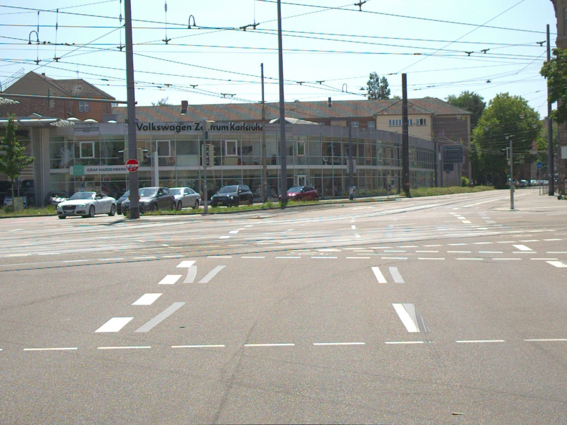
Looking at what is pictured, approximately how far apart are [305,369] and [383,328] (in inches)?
128

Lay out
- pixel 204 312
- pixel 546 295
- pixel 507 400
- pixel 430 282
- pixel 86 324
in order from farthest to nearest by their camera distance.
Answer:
pixel 430 282 → pixel 546 295 → pixel 204 312 → pixel 86 324 → pixel 507 400

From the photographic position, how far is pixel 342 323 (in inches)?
542

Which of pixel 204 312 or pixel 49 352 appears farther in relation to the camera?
pixel 204 312

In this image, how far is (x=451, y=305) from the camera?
51.9 feet

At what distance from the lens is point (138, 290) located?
1790cm

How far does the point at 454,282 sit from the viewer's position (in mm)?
19066

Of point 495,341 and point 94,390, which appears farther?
point 495,341

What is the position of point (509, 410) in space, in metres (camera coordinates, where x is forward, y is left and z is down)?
(8.43, -1.57, 1.37)

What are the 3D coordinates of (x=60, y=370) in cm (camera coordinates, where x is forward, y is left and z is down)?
(1033, 189, 134)

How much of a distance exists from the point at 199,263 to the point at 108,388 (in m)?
13.2

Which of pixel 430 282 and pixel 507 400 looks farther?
pixel 430 282

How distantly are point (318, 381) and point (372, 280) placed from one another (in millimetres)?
9580

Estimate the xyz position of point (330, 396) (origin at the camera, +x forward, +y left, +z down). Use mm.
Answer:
(9017, -346, 1357)

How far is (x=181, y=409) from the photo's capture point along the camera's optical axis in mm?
8424

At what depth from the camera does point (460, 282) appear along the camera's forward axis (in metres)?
19.0

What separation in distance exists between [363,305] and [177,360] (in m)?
5.33

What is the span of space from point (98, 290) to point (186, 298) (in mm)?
1667

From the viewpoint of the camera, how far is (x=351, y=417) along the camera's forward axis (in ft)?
26.7

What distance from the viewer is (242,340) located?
12275 mm

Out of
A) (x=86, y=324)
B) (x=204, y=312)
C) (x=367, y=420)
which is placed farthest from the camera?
(x=204, y=312)

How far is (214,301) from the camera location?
16.3 meters

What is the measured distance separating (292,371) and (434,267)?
11895 millimetres
